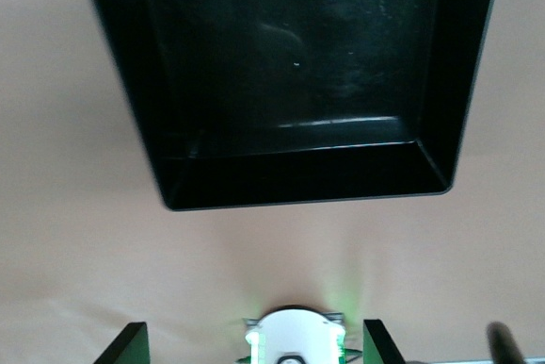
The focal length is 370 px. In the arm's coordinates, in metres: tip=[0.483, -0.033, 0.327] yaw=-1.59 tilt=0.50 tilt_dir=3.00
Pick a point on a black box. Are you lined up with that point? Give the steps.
Black box: at (296, 177)
Going straight down, the gripper lands at: (284, 85)
Offset right in the image ≈ 0.018 m
Offset up in the image ≈ -0.094 m
Image right, in the arm's axes = (cos(yaw), sin(yaw)) = (cos(-1.59), sin(-1.59)) = (-0.019, -1.000)
Image up, in the arm's axes = (-sin(yaw), cos(yaw)) = (1.000, -0.019)
Move = offset right × image right + offset up × image up = 0.018 × (-0.019, -1.000) + (-0.094) × (1.000, -0.019) = (-0.094, -0.016) m
New position = tip + move = (0.483, -0.033) + (-0.094, -0.016) = (0.389, -0.049) m
Distance to move = √((-0.094)² + (-0.016)²) = 0.095 m
Lined up (within 0.02 m)? 0.095 ≥ 0.02, so no
